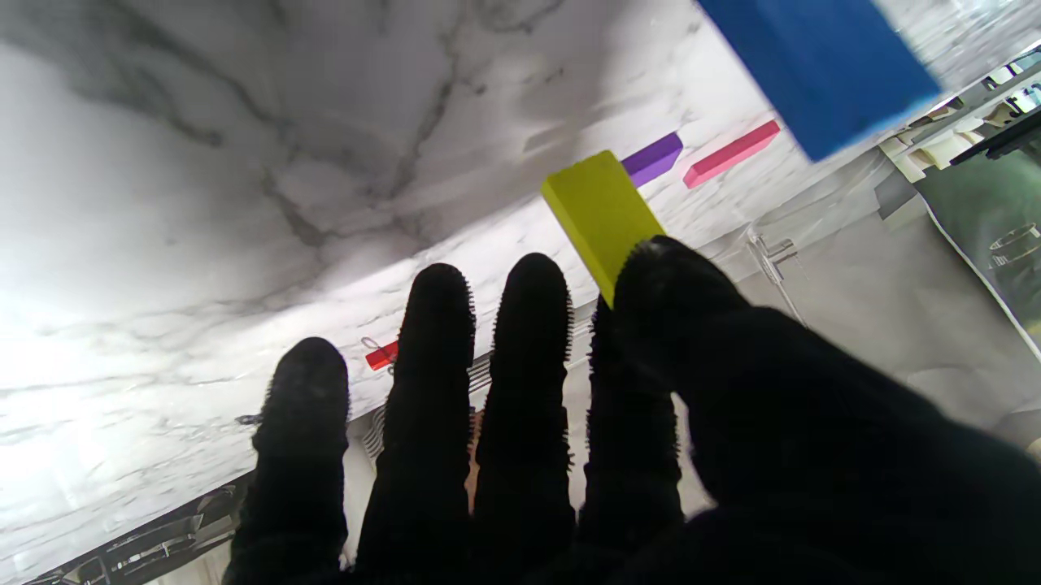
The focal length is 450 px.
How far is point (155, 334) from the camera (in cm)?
10.5
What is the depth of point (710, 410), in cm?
6.2
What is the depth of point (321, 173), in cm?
8.1
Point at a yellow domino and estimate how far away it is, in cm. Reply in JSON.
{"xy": [608, 222], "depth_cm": 11.2}
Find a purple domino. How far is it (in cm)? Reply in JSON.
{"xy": [652, 161], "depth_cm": 15.8}
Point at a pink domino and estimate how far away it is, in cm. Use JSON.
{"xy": [738, 151], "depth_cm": 21.3}
